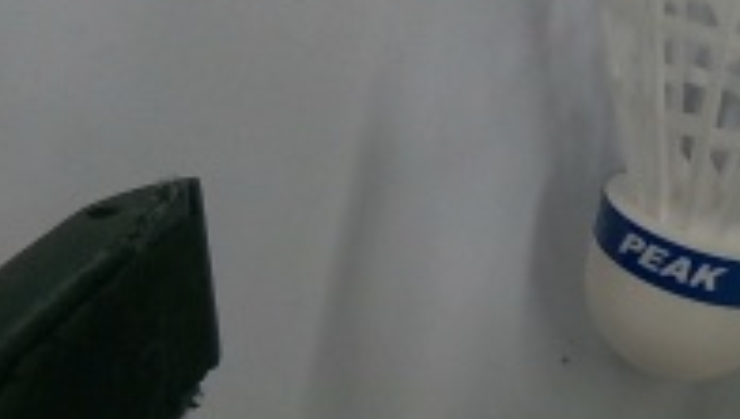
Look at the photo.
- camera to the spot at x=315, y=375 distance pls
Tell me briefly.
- I'd estimate 5.5 inches.
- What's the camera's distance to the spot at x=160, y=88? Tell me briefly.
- Maybe 5.5 inches.
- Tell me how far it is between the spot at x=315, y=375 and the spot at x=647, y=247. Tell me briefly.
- Somewhere around 2.6 inches.
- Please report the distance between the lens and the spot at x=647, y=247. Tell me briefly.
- About 3.7 inches.
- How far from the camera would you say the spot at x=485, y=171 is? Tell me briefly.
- About 5.0 inches from the camera.
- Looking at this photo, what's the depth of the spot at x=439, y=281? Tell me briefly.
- That's 5.2 inches.
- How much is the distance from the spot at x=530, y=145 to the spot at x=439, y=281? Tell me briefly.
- The distance is about 1.0 inches.
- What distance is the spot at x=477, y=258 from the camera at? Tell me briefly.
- Looks like 5.1 inches.
